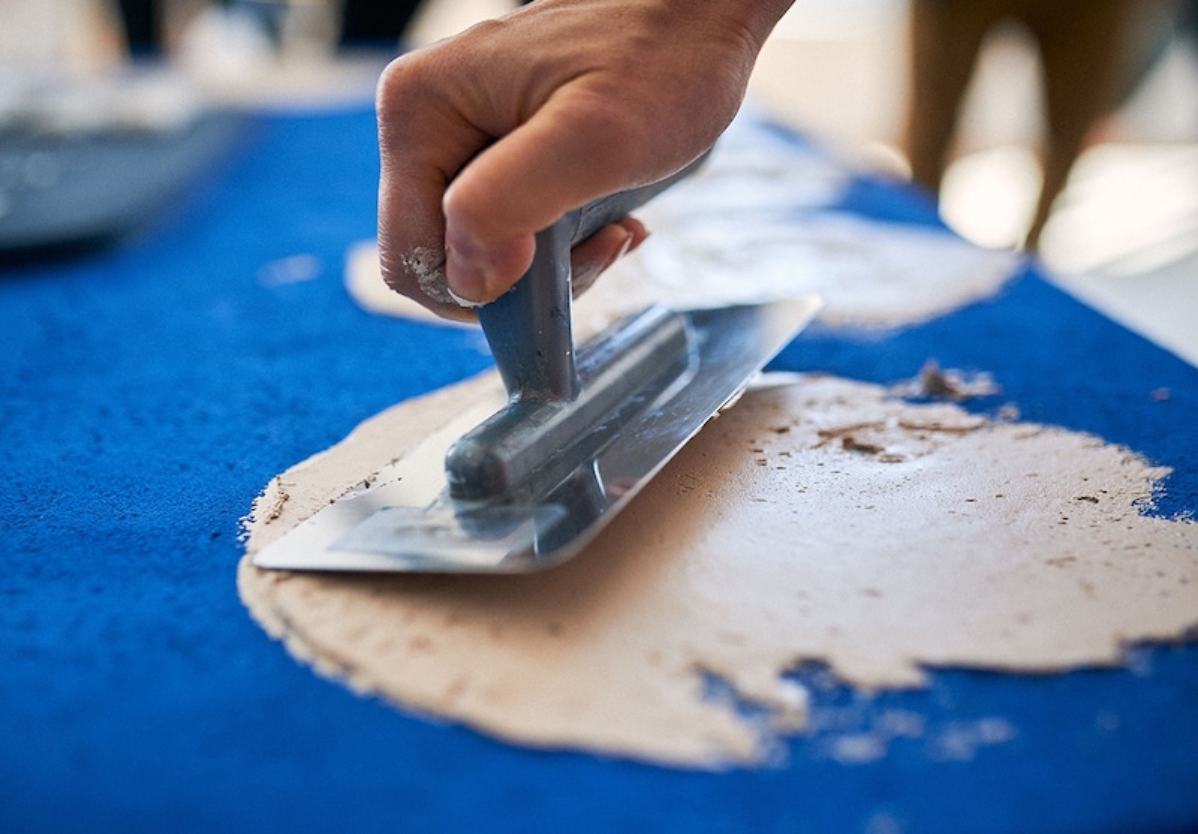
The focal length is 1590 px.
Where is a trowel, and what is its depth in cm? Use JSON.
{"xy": [550, 425], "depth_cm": 50.1}
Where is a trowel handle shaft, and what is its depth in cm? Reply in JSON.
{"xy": [550, 301], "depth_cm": 50.2}
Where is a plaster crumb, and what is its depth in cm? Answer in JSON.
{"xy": [947, 385], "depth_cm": 59.0}
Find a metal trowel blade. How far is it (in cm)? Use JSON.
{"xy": [559, 512], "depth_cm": 46.0}
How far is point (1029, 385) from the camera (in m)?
0.60
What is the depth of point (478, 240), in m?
0.46
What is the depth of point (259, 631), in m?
0.44
